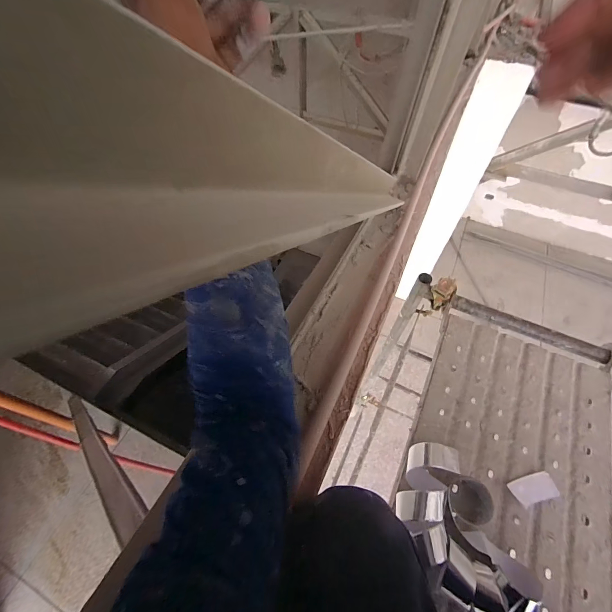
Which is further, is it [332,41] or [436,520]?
[332,41]

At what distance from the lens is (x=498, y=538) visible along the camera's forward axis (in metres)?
0.618

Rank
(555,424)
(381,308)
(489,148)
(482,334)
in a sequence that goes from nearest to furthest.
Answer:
(381,308), (555,424), (482,334), (489,148)

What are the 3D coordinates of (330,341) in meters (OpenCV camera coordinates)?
(0.043, 0.062, 0.542)

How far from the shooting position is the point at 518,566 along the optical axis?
56.1 centimetres

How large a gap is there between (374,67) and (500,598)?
2421 millimetres

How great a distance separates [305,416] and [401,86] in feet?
2.490

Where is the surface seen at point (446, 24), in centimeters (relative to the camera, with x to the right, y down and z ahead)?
(26.0, -52.2, 58.1)

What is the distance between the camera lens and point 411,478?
63.8cm

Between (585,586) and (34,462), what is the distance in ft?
8.895

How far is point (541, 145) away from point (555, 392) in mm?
1591

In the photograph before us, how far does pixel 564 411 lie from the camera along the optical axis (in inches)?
29.52

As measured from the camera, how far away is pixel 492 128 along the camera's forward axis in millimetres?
1717

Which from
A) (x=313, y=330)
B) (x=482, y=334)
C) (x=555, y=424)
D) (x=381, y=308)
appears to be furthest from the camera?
(x=482, y=334)

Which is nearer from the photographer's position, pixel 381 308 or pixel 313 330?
pixel 313 330

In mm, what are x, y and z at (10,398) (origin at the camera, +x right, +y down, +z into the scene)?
(-1121, 351, 1188)

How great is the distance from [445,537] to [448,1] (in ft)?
3.115

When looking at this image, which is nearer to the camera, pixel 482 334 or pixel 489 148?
pixel 482 334

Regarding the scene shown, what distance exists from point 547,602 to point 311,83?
262.3cm

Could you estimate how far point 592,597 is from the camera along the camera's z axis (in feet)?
1.867

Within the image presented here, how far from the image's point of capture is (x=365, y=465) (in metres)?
2.232

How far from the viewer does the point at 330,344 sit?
540 millimetres

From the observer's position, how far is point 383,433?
7.502ft
